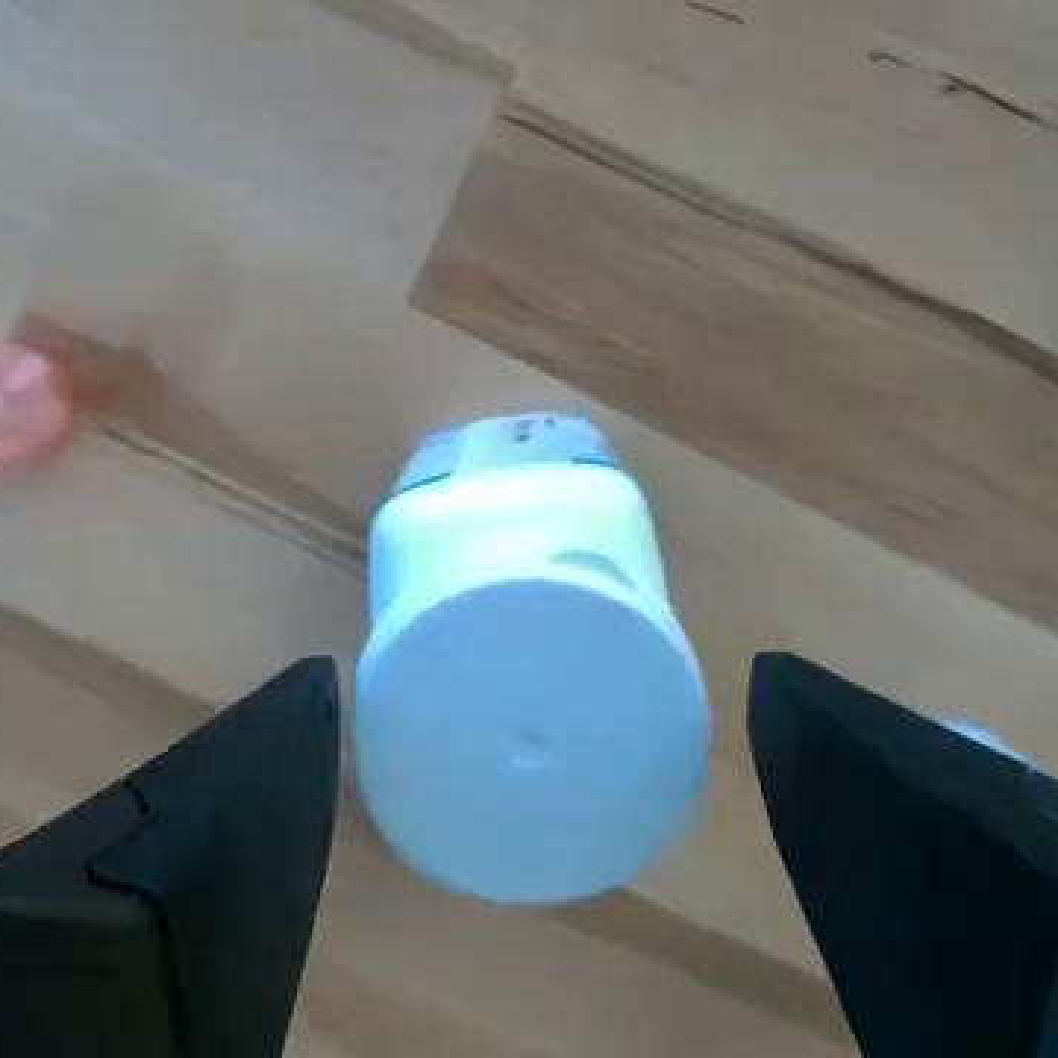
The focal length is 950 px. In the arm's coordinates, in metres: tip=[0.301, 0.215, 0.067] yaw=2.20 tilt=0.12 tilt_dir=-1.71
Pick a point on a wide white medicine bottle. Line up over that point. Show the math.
Wide white medicine bottle: at (536, 706)
Spot straight below the gripper: (560, 691)
Error right in the image ≈ -0.003 m
Error up in the image ≈ 0.003 m
Image right, in the arm's axes = (cos(yaw), sin(yaw)) = (cos(2.20), sin(2.20)) = (-0.589, 0.808)
Image up, in the arm's axes = (-sin(yaw), cos(yaw)) = (-0.808, -0.589)
Move = error right × image right + error up × image up = -0.003 × (-0.589, 0.808) + 0.003 × (-0.808, -0.589) = (-0.001, -0.004) m
New position = tip + move = (0.301, 0.215) + (-0.001, -0.004) = (0.300, 0.211) m
Length of the move = √((-0.001)² + (-0.004)²) = 0.004 m
Already lined up (within 0.02 m)? 0.004 < 0.02, so yes
